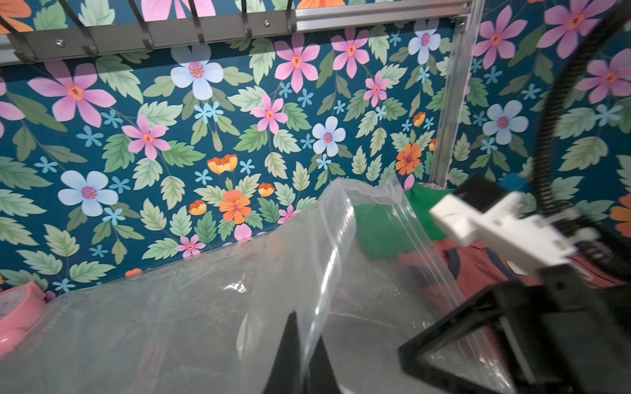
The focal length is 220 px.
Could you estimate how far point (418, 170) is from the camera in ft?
2.086

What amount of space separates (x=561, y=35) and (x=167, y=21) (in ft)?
2.101

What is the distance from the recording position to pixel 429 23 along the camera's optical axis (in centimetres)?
47.2

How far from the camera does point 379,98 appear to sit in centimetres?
51.2

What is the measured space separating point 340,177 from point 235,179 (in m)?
0.257

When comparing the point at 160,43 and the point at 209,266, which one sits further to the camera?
the point at 209,266

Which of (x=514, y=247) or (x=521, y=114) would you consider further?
(x=521, y=114)

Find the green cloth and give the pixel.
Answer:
(382,225)

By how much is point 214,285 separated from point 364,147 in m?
0.443

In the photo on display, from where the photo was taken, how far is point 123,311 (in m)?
0.391

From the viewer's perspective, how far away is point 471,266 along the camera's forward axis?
35.3 cm

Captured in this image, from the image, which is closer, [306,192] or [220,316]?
[220,316]

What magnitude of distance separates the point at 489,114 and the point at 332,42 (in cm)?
38.9

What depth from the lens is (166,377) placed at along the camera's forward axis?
11.60 inches

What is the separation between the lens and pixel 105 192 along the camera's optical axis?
0.418m

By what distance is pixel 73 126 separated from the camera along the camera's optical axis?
36.7cm

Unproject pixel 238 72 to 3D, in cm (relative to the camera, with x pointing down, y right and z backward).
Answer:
(-22.2, -12.5, -41.2)

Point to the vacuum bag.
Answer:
(308, 266)

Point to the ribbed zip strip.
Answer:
(340,210)

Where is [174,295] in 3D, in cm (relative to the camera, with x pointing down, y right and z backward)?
(16.9, -24.4, -41.0)
